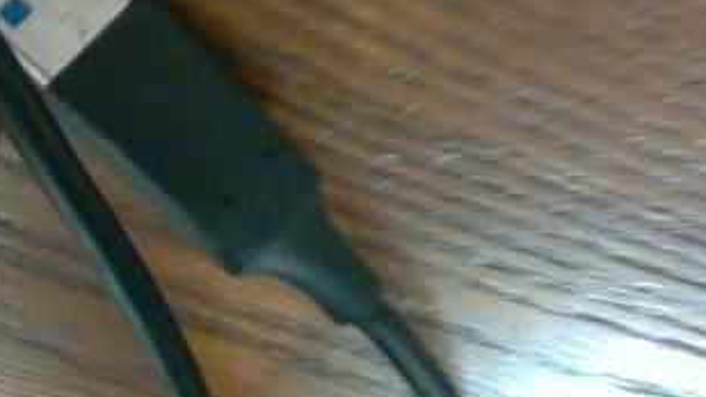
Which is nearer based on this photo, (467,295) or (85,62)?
(85,62)

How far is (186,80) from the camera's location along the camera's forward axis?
7.2 centimetres

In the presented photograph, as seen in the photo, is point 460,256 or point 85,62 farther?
point 460,256

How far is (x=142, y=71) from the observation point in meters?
0.070

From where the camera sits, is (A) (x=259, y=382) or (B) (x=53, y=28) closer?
(B) (x=53, y=28)

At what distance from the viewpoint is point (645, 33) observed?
8.2 centimetres

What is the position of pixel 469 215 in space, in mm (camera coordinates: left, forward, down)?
(-13, 88, 2)

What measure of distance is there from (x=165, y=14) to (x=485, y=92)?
34mm

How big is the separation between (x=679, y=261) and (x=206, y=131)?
0.058 m

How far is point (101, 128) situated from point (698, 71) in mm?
62

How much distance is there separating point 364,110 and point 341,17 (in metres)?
0.010

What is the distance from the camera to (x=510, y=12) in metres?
0.079

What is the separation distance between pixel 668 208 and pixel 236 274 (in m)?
0.050

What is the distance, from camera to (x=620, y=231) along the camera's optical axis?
0.298ft

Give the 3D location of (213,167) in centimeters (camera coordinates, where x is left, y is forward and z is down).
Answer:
(1.4, 7.4, -0.3)

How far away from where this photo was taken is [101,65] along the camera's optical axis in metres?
0.069

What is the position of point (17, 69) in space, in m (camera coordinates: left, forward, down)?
(0.032, 0.068, -0.012)

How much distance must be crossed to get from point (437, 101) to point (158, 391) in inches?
1.95

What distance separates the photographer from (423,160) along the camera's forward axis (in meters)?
0.084

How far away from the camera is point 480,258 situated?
0.090 meters

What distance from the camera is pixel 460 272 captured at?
90 millimetres
